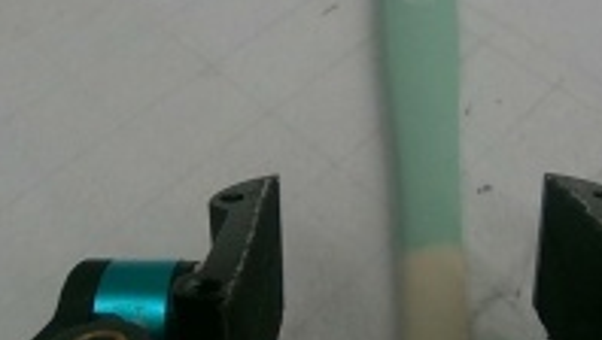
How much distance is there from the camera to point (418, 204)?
0.126 meters

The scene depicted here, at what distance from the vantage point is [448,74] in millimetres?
145

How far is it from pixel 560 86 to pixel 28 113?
0.382ft

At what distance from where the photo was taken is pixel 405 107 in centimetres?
14.0

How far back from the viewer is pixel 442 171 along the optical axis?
0.130 meters

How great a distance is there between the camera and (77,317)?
0.245 ft

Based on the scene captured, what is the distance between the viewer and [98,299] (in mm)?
76

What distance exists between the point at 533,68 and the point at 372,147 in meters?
0.043

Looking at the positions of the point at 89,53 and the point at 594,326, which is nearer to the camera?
the point at 594,326

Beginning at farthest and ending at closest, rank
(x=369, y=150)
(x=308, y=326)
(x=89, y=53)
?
1. (x=89, y=53)
2. (x=369, y=150)
3. (x=308, y=326)

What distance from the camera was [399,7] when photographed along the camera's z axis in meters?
0.155

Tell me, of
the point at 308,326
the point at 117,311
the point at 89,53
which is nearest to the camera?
the point at 117,311

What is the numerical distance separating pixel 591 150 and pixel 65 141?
0.360 ft

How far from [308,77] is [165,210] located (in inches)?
1.75

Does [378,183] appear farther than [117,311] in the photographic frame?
Yes

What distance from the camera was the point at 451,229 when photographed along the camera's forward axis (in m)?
0.123

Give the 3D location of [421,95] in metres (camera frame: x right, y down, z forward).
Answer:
(0.026, -0.016, 0.141)

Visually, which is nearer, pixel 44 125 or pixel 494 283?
pixel 494 283

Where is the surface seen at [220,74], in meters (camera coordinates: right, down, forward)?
(-0.018, -0.021, 0.151)

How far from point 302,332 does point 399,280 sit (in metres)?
0.020

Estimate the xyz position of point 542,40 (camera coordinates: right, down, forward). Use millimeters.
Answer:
(57, -30, 152)

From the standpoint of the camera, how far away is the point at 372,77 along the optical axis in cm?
14.8
